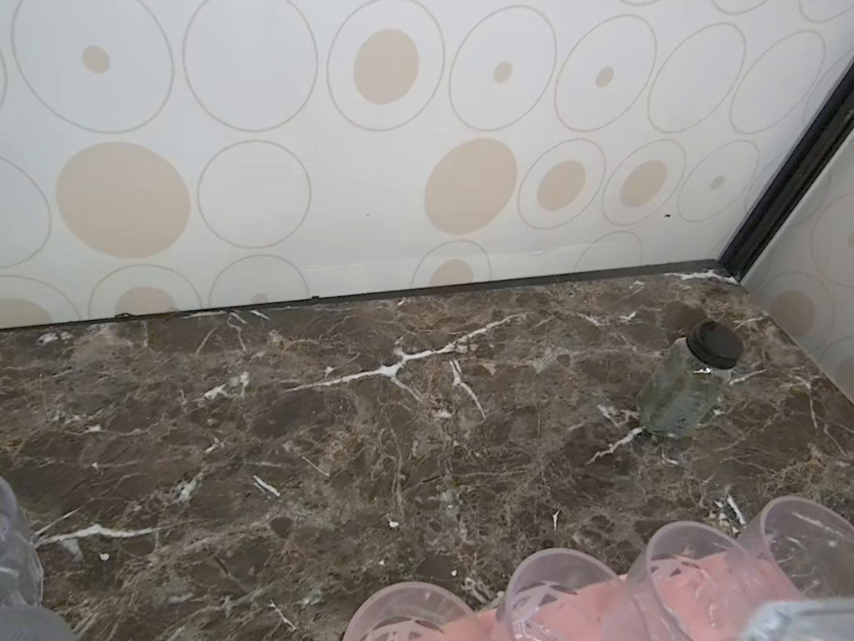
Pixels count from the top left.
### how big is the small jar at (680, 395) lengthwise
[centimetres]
about 11.2 centimetres

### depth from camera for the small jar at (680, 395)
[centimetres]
about 50.1 centimetres

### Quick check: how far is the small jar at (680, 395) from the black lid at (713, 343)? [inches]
about 2.1 inches

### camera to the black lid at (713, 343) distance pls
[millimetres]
about 471 millimetres

